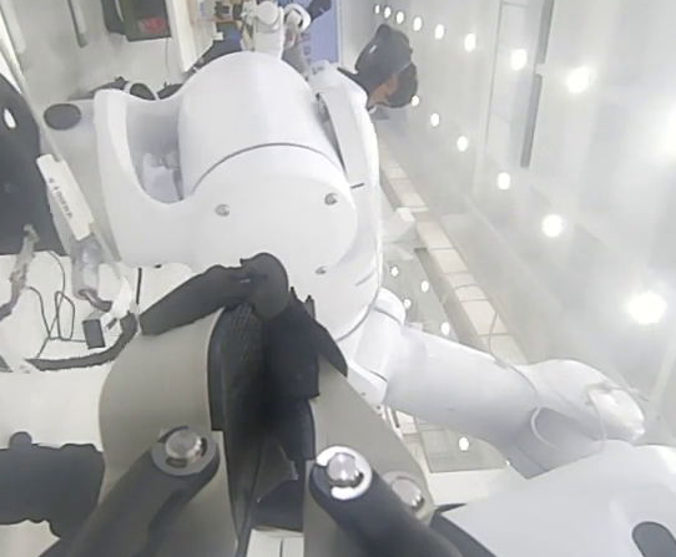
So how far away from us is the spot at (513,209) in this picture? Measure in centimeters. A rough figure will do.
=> 643 centimeters.
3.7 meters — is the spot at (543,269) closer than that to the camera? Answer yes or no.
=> No.
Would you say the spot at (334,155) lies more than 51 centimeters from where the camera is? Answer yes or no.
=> No.
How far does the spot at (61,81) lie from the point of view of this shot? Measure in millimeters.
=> 2293 millimeters.
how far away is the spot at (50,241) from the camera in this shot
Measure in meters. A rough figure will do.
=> 0.23 meters.
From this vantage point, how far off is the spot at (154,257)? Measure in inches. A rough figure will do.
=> 9 inches.
